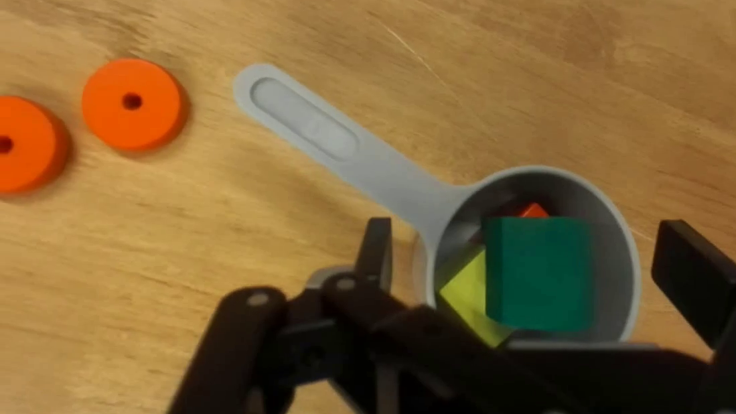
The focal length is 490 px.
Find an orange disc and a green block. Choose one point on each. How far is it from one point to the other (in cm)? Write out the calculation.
Orange disc: pixel (135, 108), depth ≈ 20.0 cm
Green block: pixel (540, 289), depth ≈ 19.6 cm
Difference in the image plane ≈ 17.9 cm
Depth difference = 20.0 − 19.6 = 0.4 cm
Total distance = √(difference in the image plane² + depth difference²) = √(17.9² + 0.4²) = 17.9 cm
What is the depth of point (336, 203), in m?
0.223
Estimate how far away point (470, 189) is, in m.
0.177
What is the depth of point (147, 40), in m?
0.208
